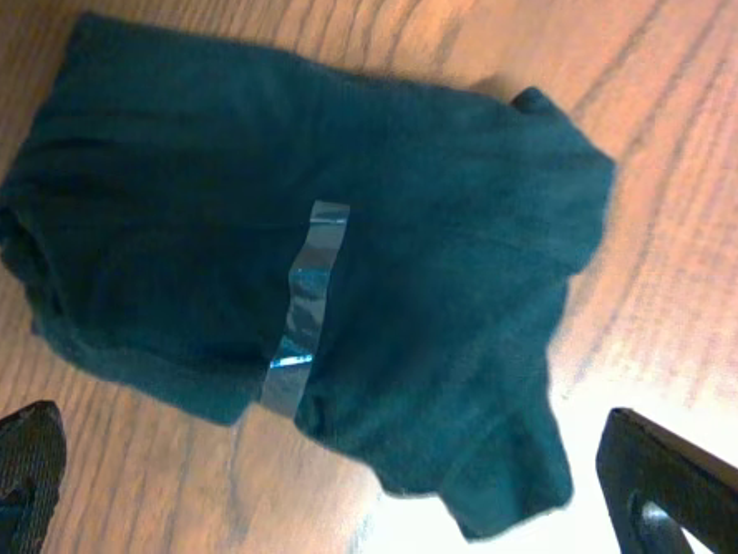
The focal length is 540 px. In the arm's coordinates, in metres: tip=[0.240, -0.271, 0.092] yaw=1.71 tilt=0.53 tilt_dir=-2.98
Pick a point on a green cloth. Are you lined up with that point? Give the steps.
Green cloth: at (198, 131)
Where the gripper would land: (334, 394)
Offset right in the picture ≈ -0.044 m
Offset up in the picture ≈ 0.080 m
Picture right, in the arm's axes = (cos(yaw), sin(yaw)) = (cos(1.71), sin(1.71)) = (-0.139, 0.990)
Picture up, in the arm's axes = (-sin(yaw), cos(yaw)) = (-0.990, -0.139)
Move = offset right * picture right + offset up * picture up = -0.044 * (-0.139, 0.990) + 0.080 * (-0.990, -0.139) = (-0.073, -0.055) m
Target = tip + move = (0.240, -0.271) + (-0.073, -0.055) = (0.167, -0.326) m
Length of the move = sqrt((-0.073)^2 + (-0.055)^2) = 0.091 m
Lined up (within 0.02 m)? 0.091 >= 0.02, so no
